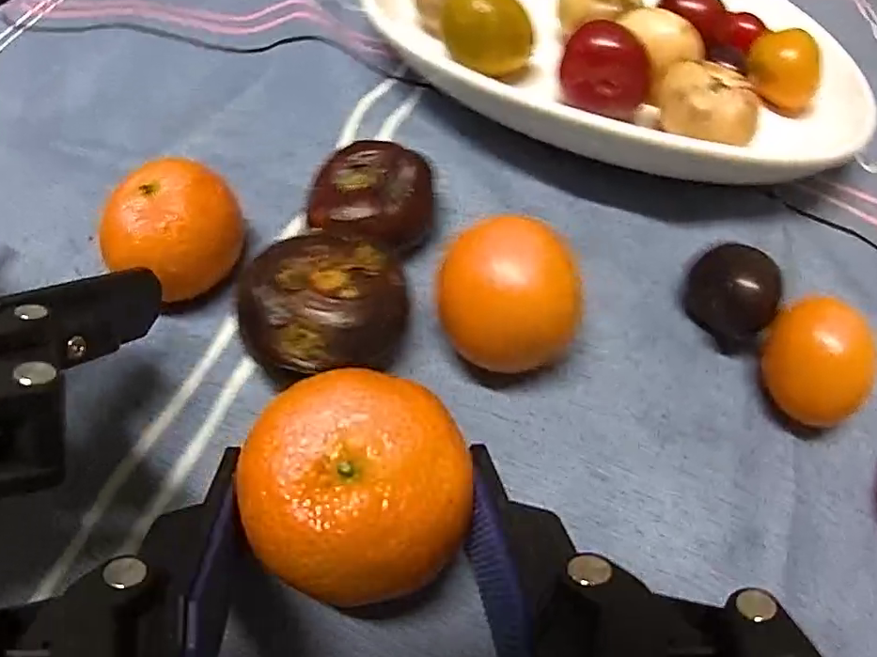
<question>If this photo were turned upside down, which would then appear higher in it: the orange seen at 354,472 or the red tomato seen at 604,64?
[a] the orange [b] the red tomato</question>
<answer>[a] the orange</answer>
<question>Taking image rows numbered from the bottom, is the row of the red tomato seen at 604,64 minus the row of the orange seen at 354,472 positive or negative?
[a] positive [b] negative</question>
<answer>[a] positive</answer>
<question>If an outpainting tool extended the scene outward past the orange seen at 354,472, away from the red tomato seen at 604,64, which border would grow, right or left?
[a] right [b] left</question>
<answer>[b] left</answer>
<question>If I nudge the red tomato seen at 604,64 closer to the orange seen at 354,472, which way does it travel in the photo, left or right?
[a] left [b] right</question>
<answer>[a] left</answer>
